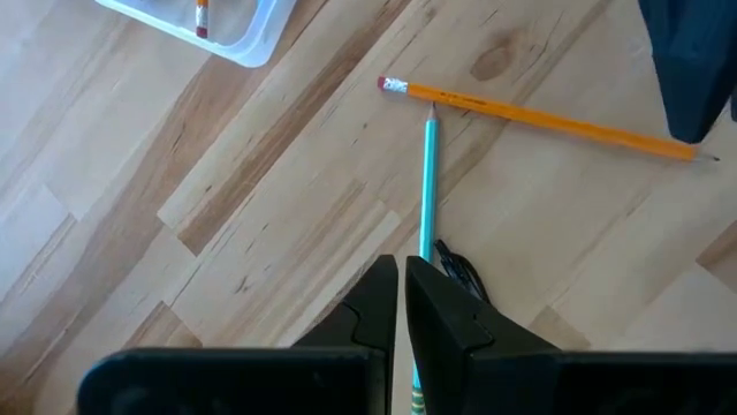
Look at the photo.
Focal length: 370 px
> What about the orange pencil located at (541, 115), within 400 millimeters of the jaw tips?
Yes.
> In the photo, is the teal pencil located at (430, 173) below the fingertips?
No.
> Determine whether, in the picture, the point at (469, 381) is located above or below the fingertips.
In the picture, the point at (469, 381) is below the fingertips.
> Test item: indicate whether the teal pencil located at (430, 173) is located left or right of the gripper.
right
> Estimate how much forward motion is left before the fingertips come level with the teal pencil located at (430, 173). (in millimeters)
123 millimeters or so.
